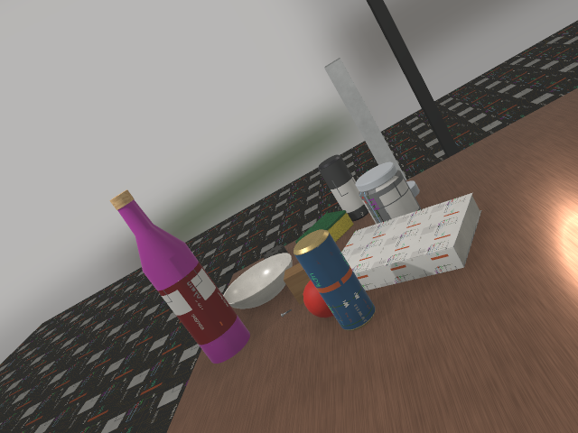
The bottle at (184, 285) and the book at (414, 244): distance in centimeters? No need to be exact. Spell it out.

thirty-five centimetres

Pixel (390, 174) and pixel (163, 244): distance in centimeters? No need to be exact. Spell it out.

thirty-eight centimetres

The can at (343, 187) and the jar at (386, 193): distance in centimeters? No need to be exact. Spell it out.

eighteen centimetres

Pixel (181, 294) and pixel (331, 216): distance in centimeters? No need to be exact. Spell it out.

thirty-seven centimetres

